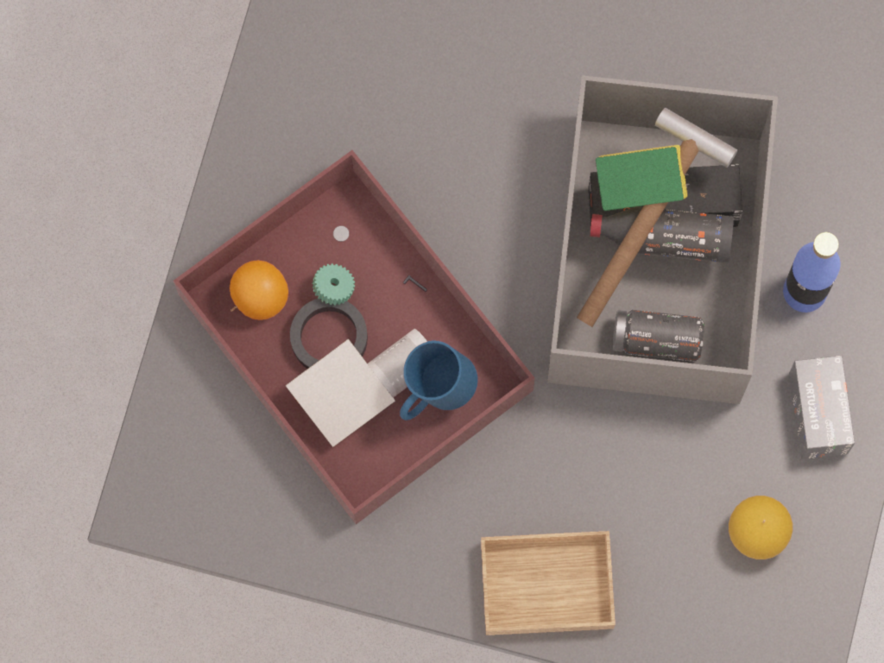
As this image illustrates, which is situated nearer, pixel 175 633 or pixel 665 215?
pixel 665 215

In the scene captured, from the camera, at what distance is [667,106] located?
12.317 feet

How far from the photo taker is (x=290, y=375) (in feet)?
12.361

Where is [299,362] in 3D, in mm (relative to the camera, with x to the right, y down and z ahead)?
(-193, 41, 3772)

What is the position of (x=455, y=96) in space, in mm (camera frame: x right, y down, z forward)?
(19, -326, 3866)

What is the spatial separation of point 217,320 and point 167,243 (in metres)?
1.007

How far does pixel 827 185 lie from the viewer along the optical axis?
382.9 cm

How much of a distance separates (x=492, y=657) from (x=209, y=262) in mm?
1126

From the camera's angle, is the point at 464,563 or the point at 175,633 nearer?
the point at 464,563

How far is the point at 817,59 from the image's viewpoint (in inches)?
152.52

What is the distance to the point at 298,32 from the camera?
389.1 cm

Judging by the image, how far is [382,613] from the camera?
12.106 feet

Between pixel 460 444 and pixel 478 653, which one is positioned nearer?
pixel 460 444

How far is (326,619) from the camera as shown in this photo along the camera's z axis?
4609mm

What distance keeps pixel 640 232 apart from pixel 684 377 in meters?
0.199

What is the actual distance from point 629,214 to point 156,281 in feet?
4.230

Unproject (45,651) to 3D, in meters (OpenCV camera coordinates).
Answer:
(-0.654, 0.527, 4.601)

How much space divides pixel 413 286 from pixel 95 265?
43.84 inches

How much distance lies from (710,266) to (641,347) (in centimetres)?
16.6

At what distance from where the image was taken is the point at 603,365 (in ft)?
11.925

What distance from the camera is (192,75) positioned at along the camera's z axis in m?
4.845
